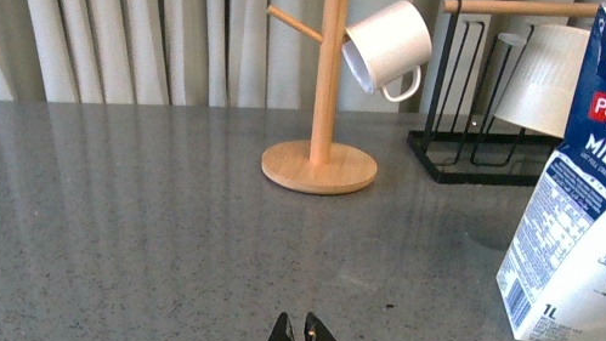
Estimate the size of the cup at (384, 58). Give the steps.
Real size: about 8.0 cm
Endpoints: (354, 75), (429, 35)
Size in pixels = sqrt((429 - 354)^2 + (75 - 35)^2) = 85 px
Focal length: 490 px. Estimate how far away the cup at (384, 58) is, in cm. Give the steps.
Depth = focal length * real size / size in pixels = 490 * 8.0 / 85 = 46.1 cm
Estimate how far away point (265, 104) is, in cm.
75.5
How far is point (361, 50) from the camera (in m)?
0.459
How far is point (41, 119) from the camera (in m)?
0.693
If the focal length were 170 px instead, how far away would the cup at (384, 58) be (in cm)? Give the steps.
Depth = focal length * real size / size in pixels = 170 * 8.0 / 85 = 16.0 cm
